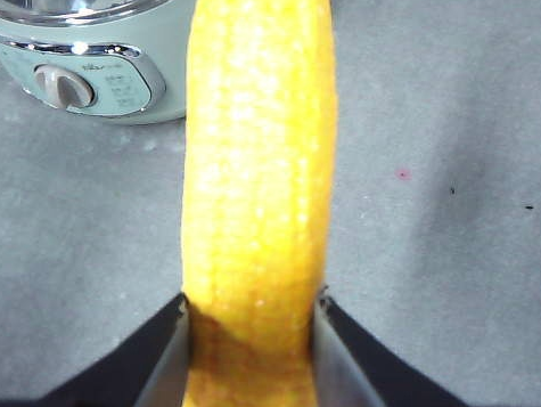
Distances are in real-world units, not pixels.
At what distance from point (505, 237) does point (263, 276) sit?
0.298 meters

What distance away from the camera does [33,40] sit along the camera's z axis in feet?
1.036

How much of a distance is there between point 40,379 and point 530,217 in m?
0.363

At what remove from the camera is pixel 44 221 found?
0.402 m

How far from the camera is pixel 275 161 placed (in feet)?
0.366

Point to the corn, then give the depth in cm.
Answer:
(259, 179), 11.2 cm

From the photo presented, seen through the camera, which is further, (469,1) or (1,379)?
(469,1)

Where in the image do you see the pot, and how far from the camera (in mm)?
(79, 38), 309 mm

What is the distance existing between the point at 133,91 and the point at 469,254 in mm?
257

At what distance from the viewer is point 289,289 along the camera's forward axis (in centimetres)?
11.6

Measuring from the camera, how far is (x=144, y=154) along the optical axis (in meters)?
0.416

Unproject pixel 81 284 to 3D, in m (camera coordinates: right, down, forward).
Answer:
(-0.141, 0.061, 0.381)

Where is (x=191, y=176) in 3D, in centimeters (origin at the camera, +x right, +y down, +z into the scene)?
(-1.8, -0.6, 11.7)

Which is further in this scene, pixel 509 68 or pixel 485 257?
pixel 509 68

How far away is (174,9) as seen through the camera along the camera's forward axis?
31.0 cm

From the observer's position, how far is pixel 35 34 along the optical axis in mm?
312

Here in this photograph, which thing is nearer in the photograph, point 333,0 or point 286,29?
point 286,29

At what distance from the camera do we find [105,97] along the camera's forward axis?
0.350m

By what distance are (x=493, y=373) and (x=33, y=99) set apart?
0.417 m
